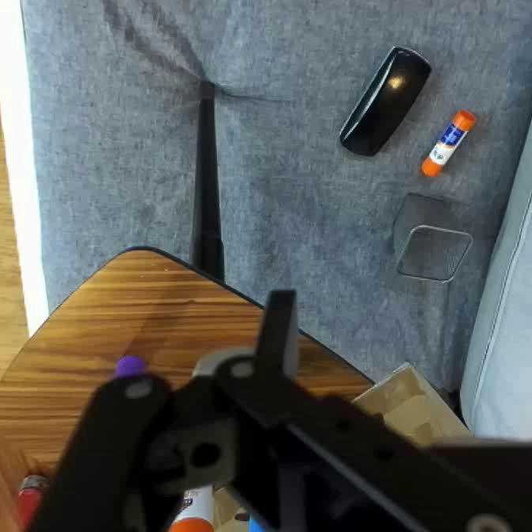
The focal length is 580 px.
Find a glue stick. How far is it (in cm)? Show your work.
Pixel: (463, 120)
Opposite edges: (425, 173), (469, 113)
Span in pixels = √((469 - 425)² + (173 - 113)²) = 74 px
True span ≈ 10.1 cm
Distance = focal length × true span / span in pixels = 580 × 10.1 / 74 = 79.2 cm
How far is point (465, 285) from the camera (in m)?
0.943
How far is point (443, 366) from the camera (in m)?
1.005
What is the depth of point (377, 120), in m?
0.770
